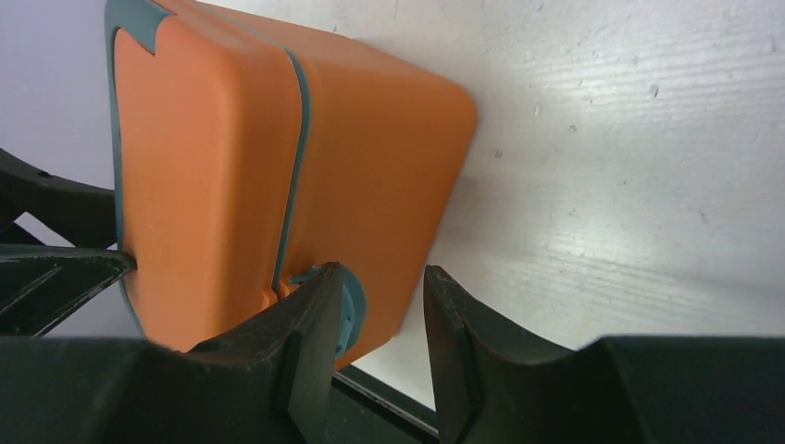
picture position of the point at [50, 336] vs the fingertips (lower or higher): Lower.
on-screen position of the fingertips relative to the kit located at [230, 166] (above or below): Below.
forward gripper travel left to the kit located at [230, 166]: 2.2 cm.
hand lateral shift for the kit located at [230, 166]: 5.2 cm to the left.
